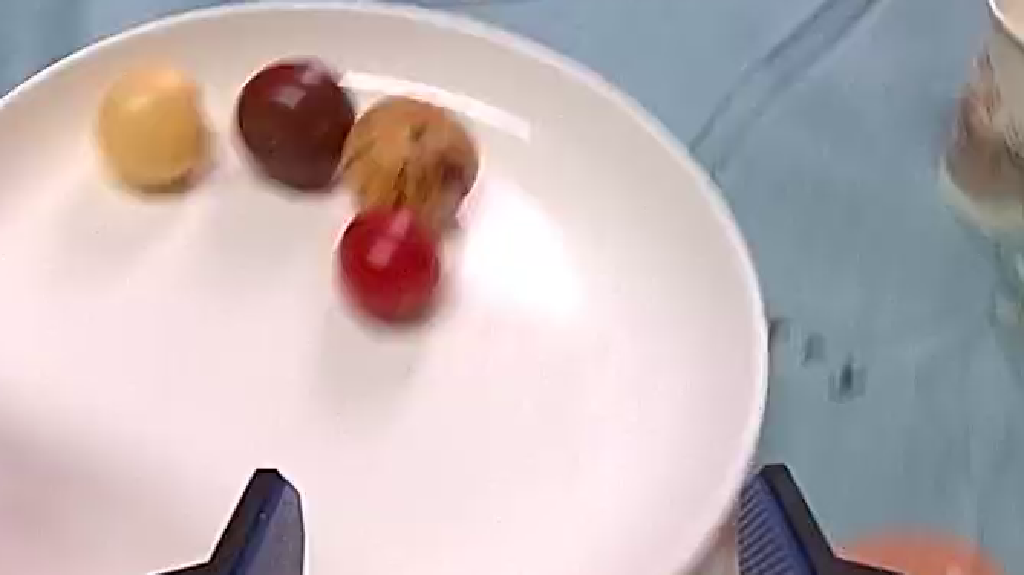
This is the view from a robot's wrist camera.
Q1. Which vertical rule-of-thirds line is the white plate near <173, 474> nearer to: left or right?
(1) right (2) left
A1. (2) left

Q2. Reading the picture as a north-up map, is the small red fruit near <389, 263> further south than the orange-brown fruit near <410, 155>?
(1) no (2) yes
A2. (2) yes

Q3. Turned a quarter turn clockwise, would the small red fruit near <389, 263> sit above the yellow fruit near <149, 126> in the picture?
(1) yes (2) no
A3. (2) no

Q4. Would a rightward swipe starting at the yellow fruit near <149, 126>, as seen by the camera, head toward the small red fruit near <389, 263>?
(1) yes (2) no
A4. (1) yes

